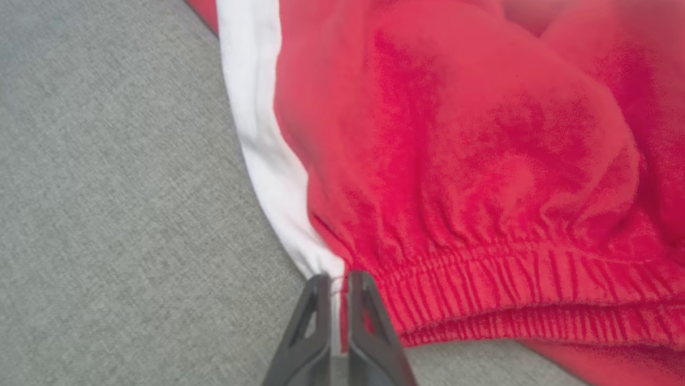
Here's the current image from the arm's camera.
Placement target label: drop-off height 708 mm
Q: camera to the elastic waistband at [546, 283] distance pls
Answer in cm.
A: approx. 10.2 centimeters
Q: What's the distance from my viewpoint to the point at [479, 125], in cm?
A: approx. 10.8 centimeters
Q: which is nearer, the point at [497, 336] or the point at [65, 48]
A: the point at [497, 336]
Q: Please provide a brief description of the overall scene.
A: A red garment with a white side stripe and a gathered elastic edge lies on a grey, fabric-like surface. The dark jaws of a gripper extend from the bottom of the view and meet the garment where the white stripe reaches the gathered edge.
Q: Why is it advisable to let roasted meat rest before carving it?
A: Resting allows the juices to redistribute, so that less liquid is lost when the meat is carved.
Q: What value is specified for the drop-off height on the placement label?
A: 708 mm
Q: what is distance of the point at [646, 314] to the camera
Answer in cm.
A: approx. 10.5 centimeters
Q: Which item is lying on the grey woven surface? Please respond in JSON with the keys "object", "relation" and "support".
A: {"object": "red garment with a white stripe", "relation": "on", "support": "grey woven surface"}
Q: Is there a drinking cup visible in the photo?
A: No, there is no cup visible.
